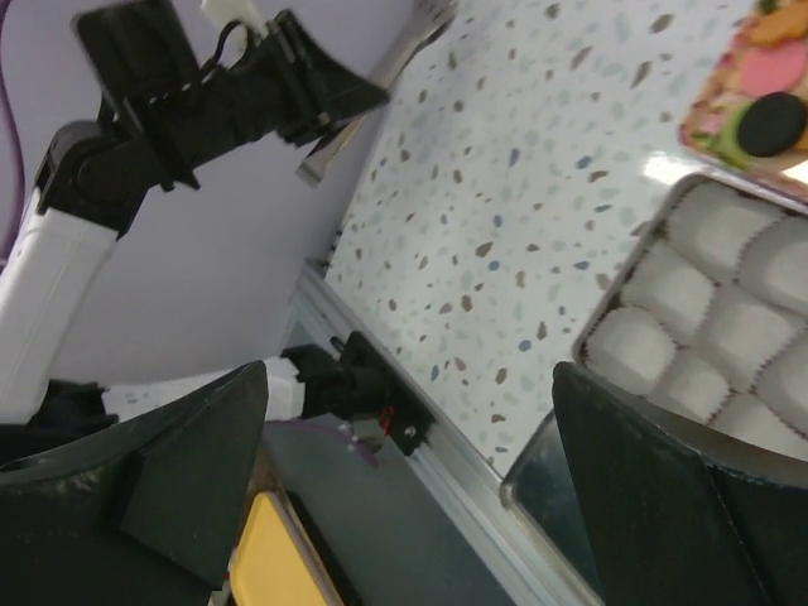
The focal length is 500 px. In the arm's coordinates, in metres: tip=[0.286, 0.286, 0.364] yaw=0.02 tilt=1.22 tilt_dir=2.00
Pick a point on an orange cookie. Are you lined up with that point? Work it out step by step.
Orange cookie: pixel (780, 25)
Spot straight below the gripper: (733, 382)
Error right in the image ≈ 0.056 m
Error up in the image ≈ 0.261 m
Image right, in the arm's axes = (cos(yaw), sin(yaw)) = (cos(0.02), sin(0.02)) = (1.000, 0.020)
Image up, in the arm's axes = (-sin(yaw), cos(yaw)) = (-0.020, 1.000)
Move = error right · image right + error up · image up = 0.056 · (1.000, 0.020) + 0.261 · (-0.020, 1.000) = (0.051, 0.262) m
Target = tip + move = (0.286, 0.286) + (0.051, 0.262) = (0.337, 0.548) m
Length of the move = √(0.051² + 0.262²) = 0.267 m
Lined up (within 0.02 m)? 0.267 ≥ 0.02, so no
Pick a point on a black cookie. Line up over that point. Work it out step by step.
Black cookie: pixel (773, 123)
Spot straight below the gripper: (733, 382)
Error right in the image ≈ 0.046 m
Error up in the image ≈ 0.184 m
Image right, in the arm's axes = (cos(yaw), sin(yaw)) = (cos(0.02), sin(0.02)) = (1.000, 0.020)
Image up, in the arm's axes = (-sin(yaw), cos(yaw)) = (-0.020, 1.000)
Move = error right · image right + error up · image up = 0.046 · (1.000, 0.020) + 0.184 · (-0.020, 1.000) = (0.042, 0.185) m
Target = tip + move = (0.286, 0.286) + (0.042, 0.185) = (0.328, 0.471) m
Length of the move = √(0.042² + 0.185²) = 0.190 m
Lined up before moving (within 0.02 m)? 0.190 ≥ 0.02, so no
